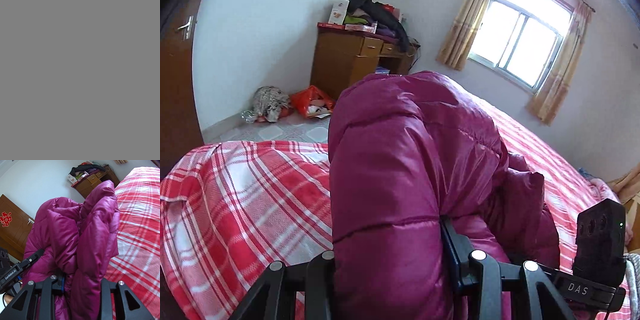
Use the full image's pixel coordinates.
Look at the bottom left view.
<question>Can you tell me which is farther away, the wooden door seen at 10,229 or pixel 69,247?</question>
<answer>Comparing how far the wooden door seen at 10,229 and pixel 69,247 are from the camera, the farther is the wooden door seen at 10,229.</answer>
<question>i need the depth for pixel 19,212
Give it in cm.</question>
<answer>The depth of pixel 19,212 is 110.4 cm.</answer>
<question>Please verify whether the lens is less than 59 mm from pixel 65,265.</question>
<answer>No</answer>
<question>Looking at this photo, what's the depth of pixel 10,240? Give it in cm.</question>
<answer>The camera sees pixel 10,240 at a depth of 112.9 cm.</answer>
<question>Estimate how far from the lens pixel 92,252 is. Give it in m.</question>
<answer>Seen from the camera, pixel 92,252 lies at a depth of 0.067 m.</answer>
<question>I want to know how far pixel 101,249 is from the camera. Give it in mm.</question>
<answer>The distance between the lens and pixel 101,249 is 68 mm.</answer>
